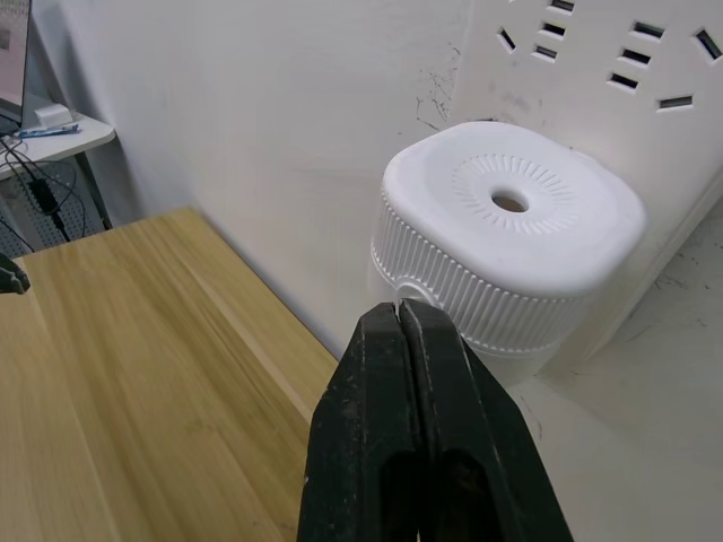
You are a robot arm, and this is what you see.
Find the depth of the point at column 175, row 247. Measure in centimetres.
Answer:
56.0
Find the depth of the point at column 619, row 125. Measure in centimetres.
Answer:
11.1
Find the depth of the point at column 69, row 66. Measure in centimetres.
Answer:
92.0
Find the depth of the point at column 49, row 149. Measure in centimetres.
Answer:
85.3
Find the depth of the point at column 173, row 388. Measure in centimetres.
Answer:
39.2
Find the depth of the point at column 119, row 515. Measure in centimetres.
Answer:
30.9
